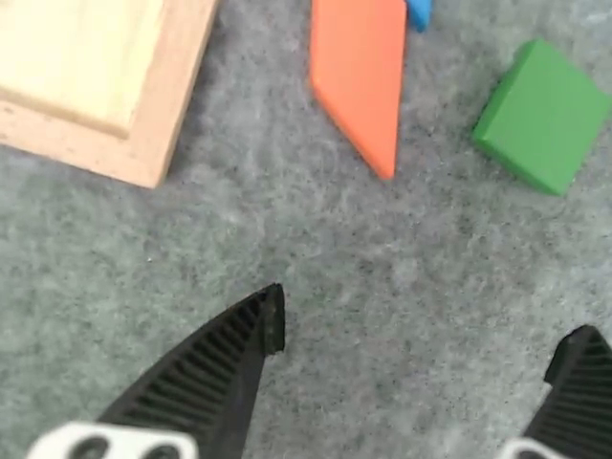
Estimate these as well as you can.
[request] depth of the surface at (100, 404)
Roughly is fine.
[reply] about 12 cm
[request] camera to the orange parallelogram at (359, 77) distance pls
Roughly is fine.
[reply] about 12 cm
[request] closer one? the green square at (540, 115) / the surface at (553, 419)
[reply] the surface at (553, 419)
[request] How far off is the surface at (359, 295) from whoever took this picture? Roughly is fine.
[reply] about 14 cm
